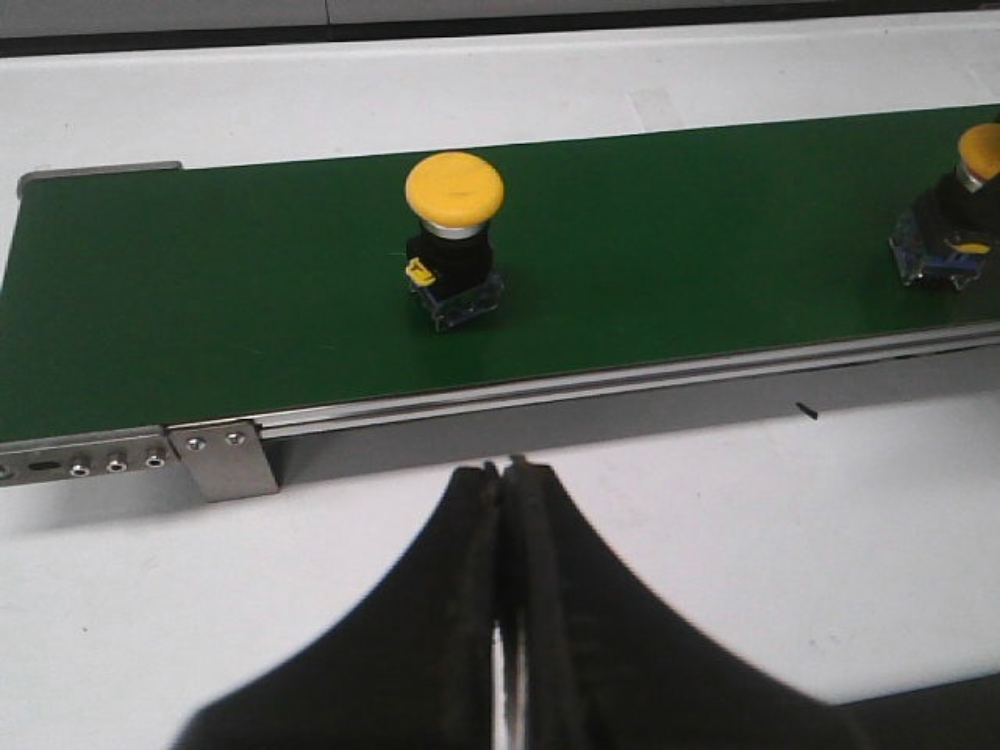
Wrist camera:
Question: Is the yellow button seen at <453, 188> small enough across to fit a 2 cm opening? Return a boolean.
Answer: False

